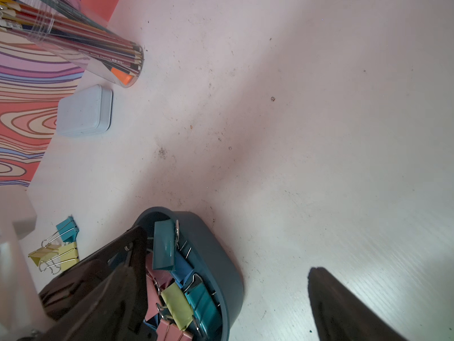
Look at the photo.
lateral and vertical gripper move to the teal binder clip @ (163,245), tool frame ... left: 7.2 cm, then down: 8.1 cm
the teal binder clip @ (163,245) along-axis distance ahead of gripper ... 9.7 cm
